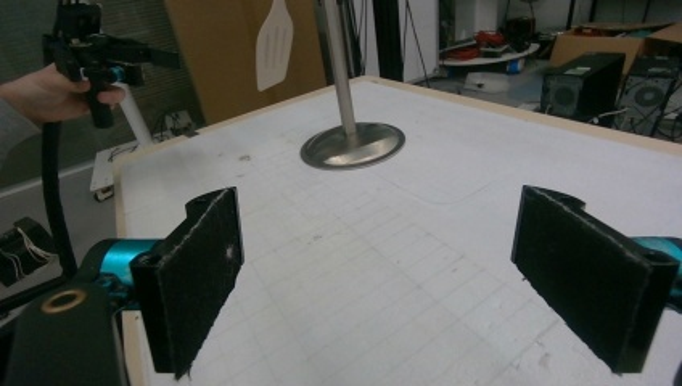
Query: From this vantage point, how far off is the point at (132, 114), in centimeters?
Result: approximately 211.1 cm
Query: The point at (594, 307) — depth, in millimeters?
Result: approximately 70 mm
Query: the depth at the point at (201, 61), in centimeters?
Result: approximately 174.0 cm
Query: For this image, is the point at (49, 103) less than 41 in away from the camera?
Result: yes
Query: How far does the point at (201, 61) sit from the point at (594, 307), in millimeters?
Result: approximately 1950 mm
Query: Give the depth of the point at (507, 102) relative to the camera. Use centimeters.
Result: approximately 244.2 cm
